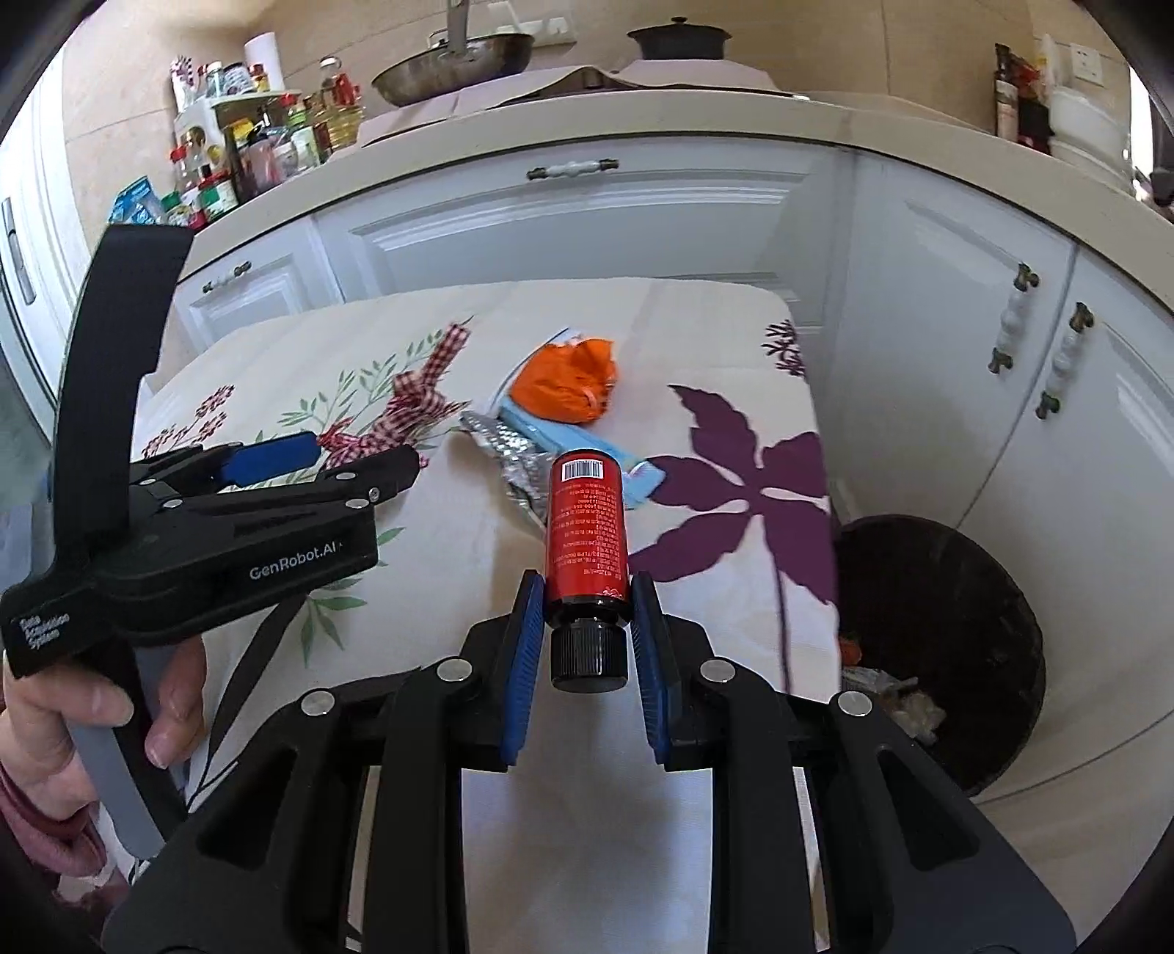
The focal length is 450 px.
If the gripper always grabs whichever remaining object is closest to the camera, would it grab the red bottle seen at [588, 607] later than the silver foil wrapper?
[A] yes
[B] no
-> B
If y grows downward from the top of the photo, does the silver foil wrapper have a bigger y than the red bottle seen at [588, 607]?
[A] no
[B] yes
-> A
